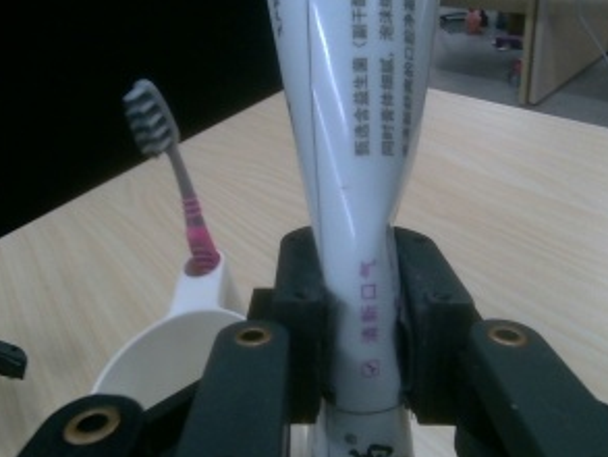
The toothbrush at (x=196, y=229) — depth? Tell me briefly.

Around 226 millimeters.

The point at (x=15, y=316) — depth? Tell me briefly.

Around 385 millimeters.

The point at (x=571, y=90) — depth? Tell me briefly.

Around 1710 millimeters.

The point at (x=210, y=136) — depth? Tell me briefly.

Around 567 millimeters.

The point at (x=79, y=266) — depth? Tell me briefly.

Around 417 millimeters.

